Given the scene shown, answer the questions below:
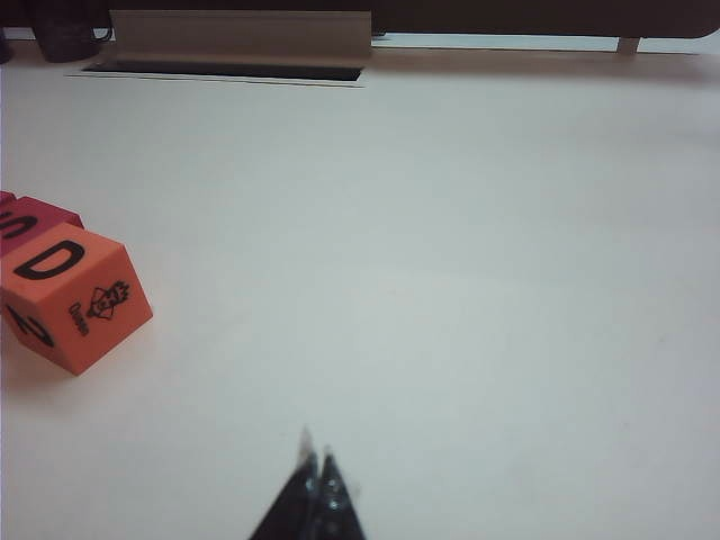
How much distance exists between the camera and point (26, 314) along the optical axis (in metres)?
0.251

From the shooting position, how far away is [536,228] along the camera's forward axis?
355mm

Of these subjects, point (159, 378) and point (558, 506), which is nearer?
point (558, 506)

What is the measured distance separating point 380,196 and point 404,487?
236 millimetres

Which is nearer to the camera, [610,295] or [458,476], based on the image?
[458,476]

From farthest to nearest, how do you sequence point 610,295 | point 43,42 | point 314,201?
point 43,42
point 314,201
point 610,295

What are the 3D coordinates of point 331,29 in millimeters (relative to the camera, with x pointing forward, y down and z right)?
(657, -305, -45)

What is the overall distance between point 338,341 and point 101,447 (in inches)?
4.75

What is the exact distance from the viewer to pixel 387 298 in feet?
0.995

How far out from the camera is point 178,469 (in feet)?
0.728

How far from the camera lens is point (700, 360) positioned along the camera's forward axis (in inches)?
10.20

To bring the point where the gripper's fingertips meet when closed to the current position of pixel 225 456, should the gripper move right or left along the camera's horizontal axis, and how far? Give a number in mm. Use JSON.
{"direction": "left", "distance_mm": 53}

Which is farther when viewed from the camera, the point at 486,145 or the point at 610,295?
the point at 486,145

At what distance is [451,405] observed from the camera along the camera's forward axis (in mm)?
242

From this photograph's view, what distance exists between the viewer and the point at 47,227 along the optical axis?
0.286 meters

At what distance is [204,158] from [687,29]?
0.581 metres

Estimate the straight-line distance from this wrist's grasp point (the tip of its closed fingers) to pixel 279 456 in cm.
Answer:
14.0

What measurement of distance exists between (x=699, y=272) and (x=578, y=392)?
0.133 metres

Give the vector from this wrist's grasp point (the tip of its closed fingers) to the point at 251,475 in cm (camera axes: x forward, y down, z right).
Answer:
(12.3, 5.1, -4.0)

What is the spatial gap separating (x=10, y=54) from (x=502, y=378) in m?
0.827

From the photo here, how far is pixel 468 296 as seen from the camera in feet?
0.993

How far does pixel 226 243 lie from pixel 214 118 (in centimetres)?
23.1

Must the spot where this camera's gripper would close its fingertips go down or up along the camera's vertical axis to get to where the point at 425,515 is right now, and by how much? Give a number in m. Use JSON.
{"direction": "down", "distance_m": 0.060}

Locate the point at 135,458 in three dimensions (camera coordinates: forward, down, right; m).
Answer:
(0.227, 0.084, -0.102)

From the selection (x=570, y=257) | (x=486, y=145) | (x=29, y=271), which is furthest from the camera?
(x=486, y=145)

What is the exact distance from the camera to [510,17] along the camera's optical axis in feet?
2.096

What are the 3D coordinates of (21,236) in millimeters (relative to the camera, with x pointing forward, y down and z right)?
(279, -17, -187)
